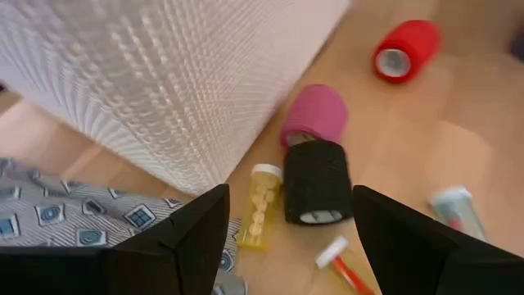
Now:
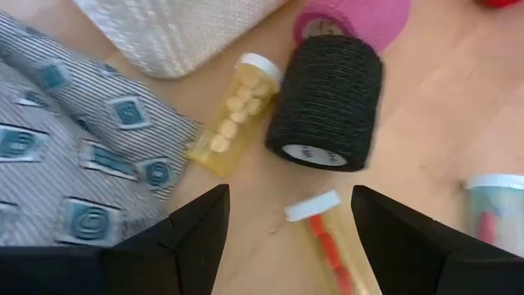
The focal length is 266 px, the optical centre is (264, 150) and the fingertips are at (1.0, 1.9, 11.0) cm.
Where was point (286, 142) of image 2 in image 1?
[299, 213]
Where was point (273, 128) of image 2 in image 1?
[288, 206]
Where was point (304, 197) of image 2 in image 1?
[323, 247]
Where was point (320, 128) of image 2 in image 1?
[318, 197]
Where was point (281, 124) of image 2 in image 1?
[292, 202]
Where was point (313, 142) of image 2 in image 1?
[317, 207]
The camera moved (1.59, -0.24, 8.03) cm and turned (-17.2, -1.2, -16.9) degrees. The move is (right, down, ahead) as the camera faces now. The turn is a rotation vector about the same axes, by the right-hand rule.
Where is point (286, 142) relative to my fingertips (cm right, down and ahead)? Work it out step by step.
Match in image 1: (299, 213)
Lens distortion: small, but the parallax is too slight for a reliable depth
Estimated depth ~ 13.8 cm
Right of the camera = (x - centre x) * depth / focal length = (286 - 264) * 13.8 / 266 = 1.1 cm
Down from the camera = (y - centre y) * depth / focal length = (142 - 150) * 13.8 / 266 = -0.4 cm
From the fingertips = (right, down, depth) - fingertips = (1.1, -0.4, 13.8) - (1.0, 1.9, 11.0) = (0.1, -2.3, 2.8) cm
Is that point where the fingertips would close? no
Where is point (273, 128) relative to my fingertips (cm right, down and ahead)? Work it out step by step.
Match in image 1: (288, 206)
Lens distortion: small
Without the rotation = (288, 206) rotated by (17.2, 1.2, 16.9) degrees = (288, 132)
Parallax in x = 288 - 273 = 15 px
Pixels from centre = 288 - 264 = 24 px
Depth = (focal length * move right - pixels from centre * move ahead) / parallax = (266 * 1.59 - 24 * 8.03) / 15 = (422.94 - 192.72) / 15 = 230.22 / 15 = 15.3 cm
Right of the camera = (x - centre x) * depth / focal length = (273 - 264) * 15.3 / 266 = 0.5 cm
Down from the camera = (y - centre y) * depth / focal length = (128 - 150) * 15.3 / 266 = -1.3 cm
From the fingertips = (right, down, depth) - fingertips = (0.5, -1.3, 15.3) - (1.0, 1.9, 11.0) = (-0.5, -3.2, 4.3) cm
Is that point where the fingertips would close? no
